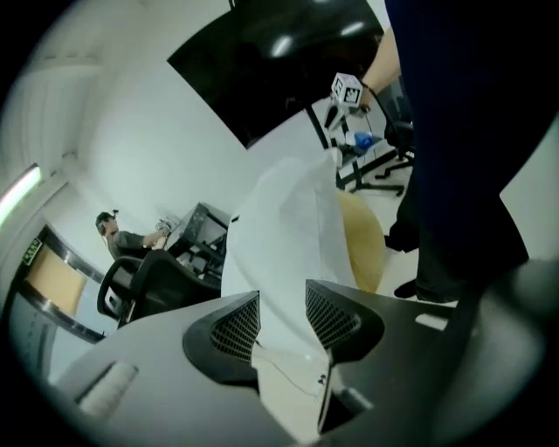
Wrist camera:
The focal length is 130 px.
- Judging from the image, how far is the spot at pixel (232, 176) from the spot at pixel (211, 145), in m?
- My estimate is 0.361 meters.
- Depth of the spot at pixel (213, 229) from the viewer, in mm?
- 1611 millimeters, roughly.
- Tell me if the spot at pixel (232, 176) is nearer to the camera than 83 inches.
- yes
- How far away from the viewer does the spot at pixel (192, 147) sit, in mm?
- Its depth is about 986 millimeters.
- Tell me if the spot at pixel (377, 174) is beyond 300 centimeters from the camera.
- no
